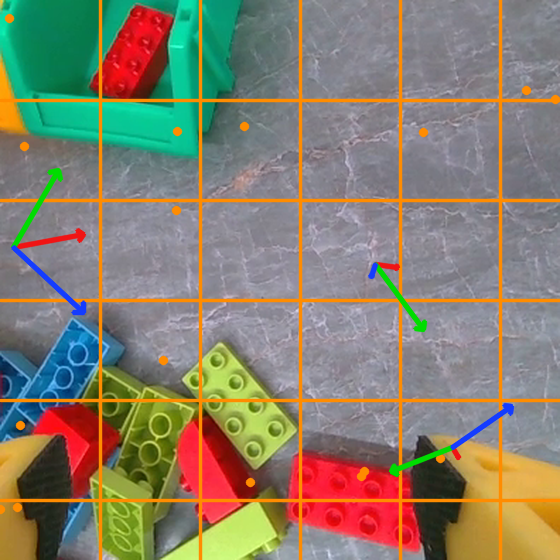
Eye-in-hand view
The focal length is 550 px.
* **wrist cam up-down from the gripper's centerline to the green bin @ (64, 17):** up by 5.4 centimeters
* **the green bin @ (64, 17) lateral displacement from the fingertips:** left by 11.1 centimeters
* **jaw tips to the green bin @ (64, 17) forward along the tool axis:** 31.2 centimeters
